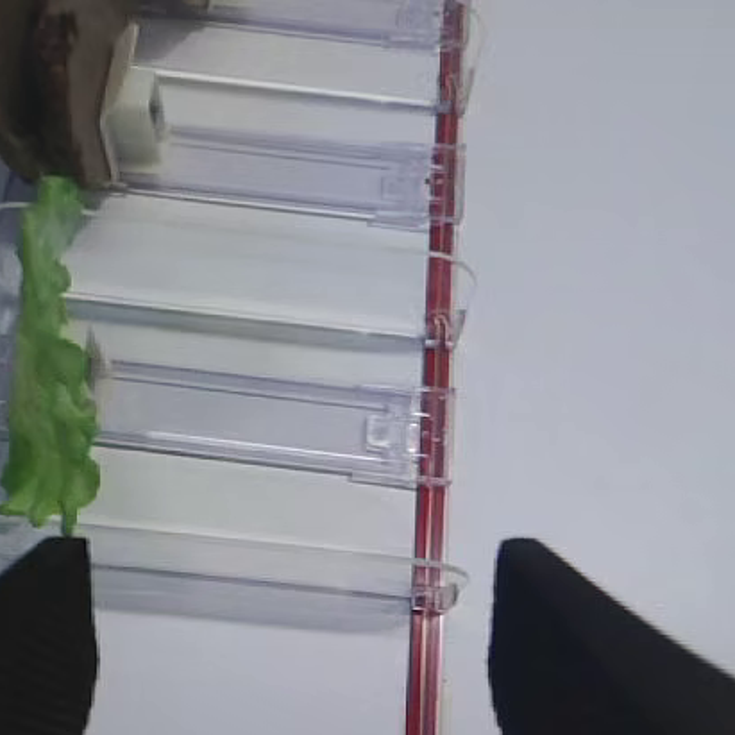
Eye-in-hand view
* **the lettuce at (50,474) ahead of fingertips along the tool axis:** 0.13 meters
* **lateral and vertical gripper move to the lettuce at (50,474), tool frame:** left by 0.07 meters, then down by 0.05 meters
